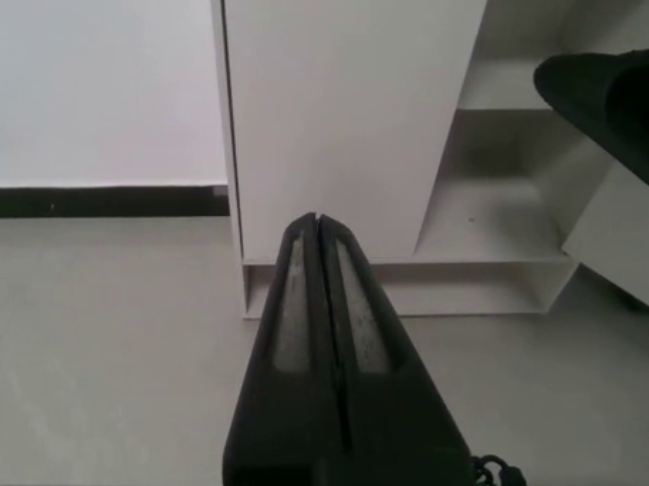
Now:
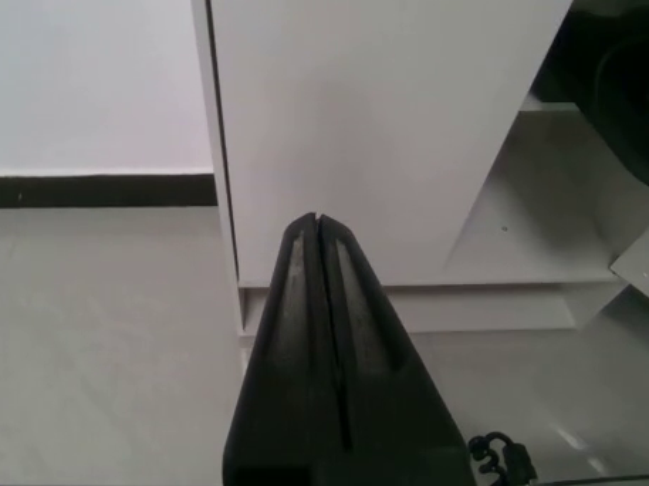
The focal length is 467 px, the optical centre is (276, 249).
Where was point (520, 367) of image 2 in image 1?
[492, 344]
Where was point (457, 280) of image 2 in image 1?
[429, 259]
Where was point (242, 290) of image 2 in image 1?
[246, 268]
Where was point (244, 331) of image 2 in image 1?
[248, 314]
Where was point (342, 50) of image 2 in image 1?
[320, 53]
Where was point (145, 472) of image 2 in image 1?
[159, 428]
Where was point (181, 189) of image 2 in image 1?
[192, 199]
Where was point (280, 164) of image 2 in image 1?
[276, 146]
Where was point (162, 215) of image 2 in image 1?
[175, 222]
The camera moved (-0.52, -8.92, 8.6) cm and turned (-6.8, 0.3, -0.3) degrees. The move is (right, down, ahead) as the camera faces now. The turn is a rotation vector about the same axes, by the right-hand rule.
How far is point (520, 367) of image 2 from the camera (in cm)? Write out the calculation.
In image 1: (492, 344)
Lens distortion: small
Corrected for the turn = (492, 344) rotated by (6.8, -0.3, 0.3) degrees = (485, 288)
Disparity in y = 288 − 367 = -79 px
Pixels from centre = 288 − 249 = 39 px
Depth = (focal length × move down − pixels from centre × move ahead) ÷ disparity = (467 × (-8.92) − 39 × 8.6) ÷ (-79) = (-4165.64 − 335.4) ÷ (-79) = -4501.04 ÷ (-79) = 57.0 cm
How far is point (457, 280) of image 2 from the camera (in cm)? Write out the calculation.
In image 1: (429, 259)
Lens distortion: small
Corrected for the turn = (429, 259) rotated by (6.8, -0.3, 0.3) degrees = (427, 204)
Disparity in y = 204 − 280 = -76 px
Pixels from centre = 204 − 249 = -45 px
Depth = (focal length × move down − pixels from centre × move ahead) ÷ disparity = (467 × (-8.92) − (-45) × 8.6) ÷ (-76) = (-4165.64 − (-387)) ÷ (-76) = -3778.64 ÷ (-76) = 49.7 cm
